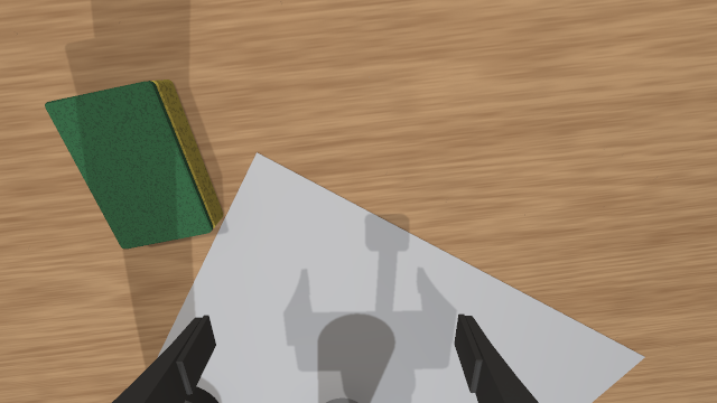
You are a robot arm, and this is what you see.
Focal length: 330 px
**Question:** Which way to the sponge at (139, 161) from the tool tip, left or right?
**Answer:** left

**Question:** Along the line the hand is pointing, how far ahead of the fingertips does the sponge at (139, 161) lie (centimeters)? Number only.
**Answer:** 12.5

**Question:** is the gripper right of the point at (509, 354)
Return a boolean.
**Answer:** False

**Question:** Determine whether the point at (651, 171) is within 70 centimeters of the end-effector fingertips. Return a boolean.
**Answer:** True

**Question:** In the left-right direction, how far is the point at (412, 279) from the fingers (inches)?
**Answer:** right: 2.3

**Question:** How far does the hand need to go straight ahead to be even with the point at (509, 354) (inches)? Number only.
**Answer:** 6.3

